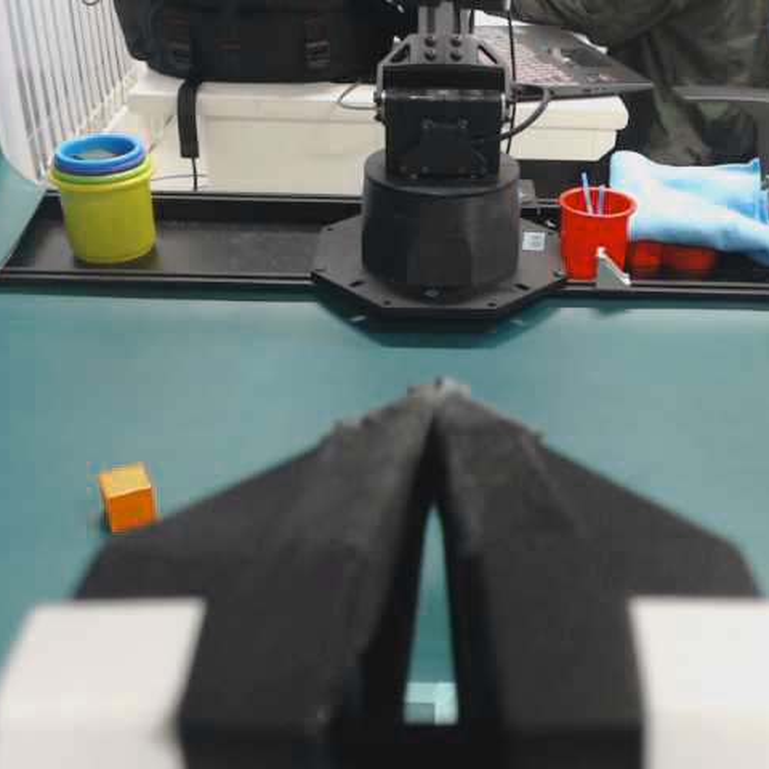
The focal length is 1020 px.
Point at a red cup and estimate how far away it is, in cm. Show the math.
Location: (593, 231)
Edges: (559, 233), (627, 233)
Apparent size = 627 - 559 = 68 px
Physical size: about 5.3 cm
Depth = focal length * physical size / apparent size = 1020 * 5.3 / 68 = 79.5 cm
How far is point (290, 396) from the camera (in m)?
0.665
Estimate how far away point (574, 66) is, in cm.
137.4
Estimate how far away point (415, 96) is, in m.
0.681
